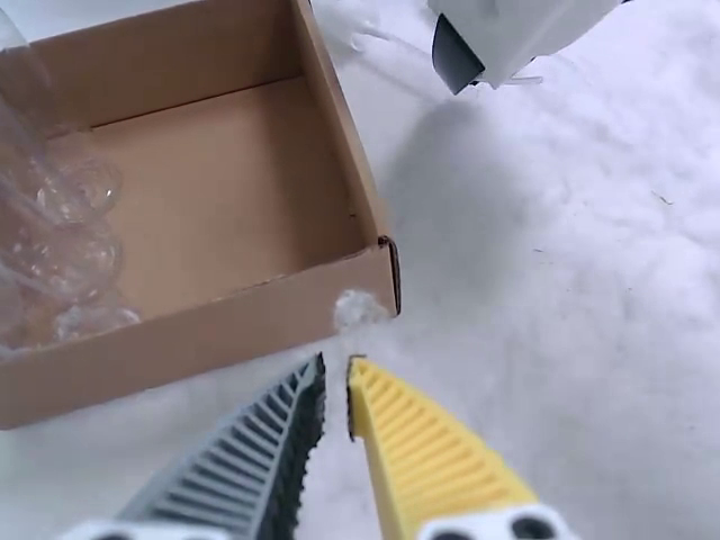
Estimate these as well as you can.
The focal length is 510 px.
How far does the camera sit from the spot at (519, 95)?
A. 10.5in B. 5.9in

A

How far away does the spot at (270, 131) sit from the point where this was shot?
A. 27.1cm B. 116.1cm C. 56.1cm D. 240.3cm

A

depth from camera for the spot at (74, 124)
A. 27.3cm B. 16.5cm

A

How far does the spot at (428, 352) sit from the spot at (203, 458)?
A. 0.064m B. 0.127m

B

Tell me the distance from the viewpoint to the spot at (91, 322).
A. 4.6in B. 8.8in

B

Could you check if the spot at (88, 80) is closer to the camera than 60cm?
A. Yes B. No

A

